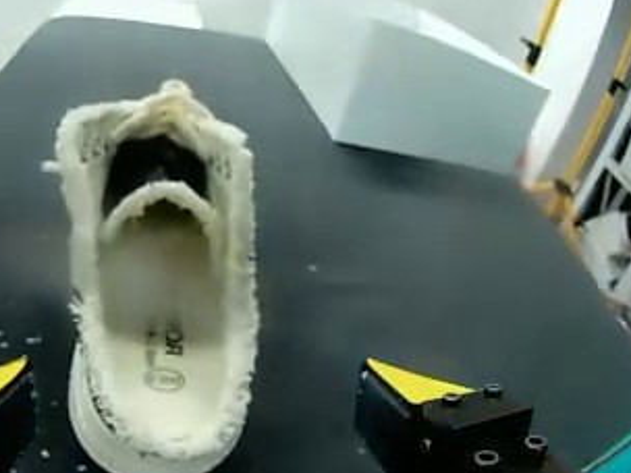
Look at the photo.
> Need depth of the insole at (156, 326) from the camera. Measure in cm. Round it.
19 centimetres.
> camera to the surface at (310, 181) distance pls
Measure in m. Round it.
0.39 metres.
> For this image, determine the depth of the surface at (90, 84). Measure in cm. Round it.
40 centimetres.
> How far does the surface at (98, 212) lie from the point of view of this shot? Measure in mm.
169 millimetres.
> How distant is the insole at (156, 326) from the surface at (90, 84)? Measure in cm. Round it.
34 centimetres.
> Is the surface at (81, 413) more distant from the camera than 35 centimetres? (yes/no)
No.
